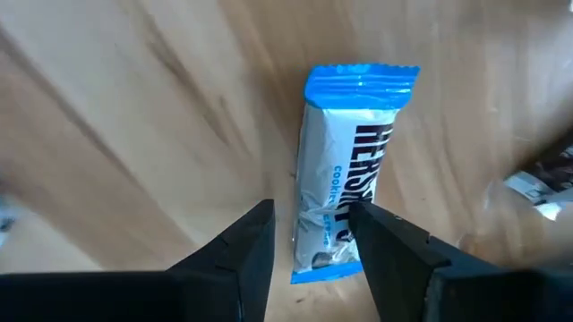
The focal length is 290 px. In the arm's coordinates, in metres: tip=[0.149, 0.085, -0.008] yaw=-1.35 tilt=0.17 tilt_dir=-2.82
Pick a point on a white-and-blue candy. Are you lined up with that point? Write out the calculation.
White-and-blue candy: pixel (318, 250)
Where the gripper would land: (320, 210)
Error right in the picture ≈ 0.000 m
Error up in the picture ≈ -0.014 m
Picture right, in the arm's axes = (cos(yaw), sin(yaw)) = (cos(-1.35), sin(-1.35)) = (0.219, -0.976)
Picture up, in the arm's axes = (-sin(yaw), cos(yaw)) = (0.976, 0.219)
Move = error right · picture right + error up · picture up = 0.000 · (0.219, -0.976) + (-0.014) · (0.976, 0.219) = (-0.014, -0.003) m
New position = tip + move = (0.149, 0.085) + (-0.014, -0.003) = (0.135, 0.082) m
Length of the move = √((-0.014)² + (-0.003)²) = 0.014 m
Lined up (within 0.02 m)? 0.014 < 0.02, so yes
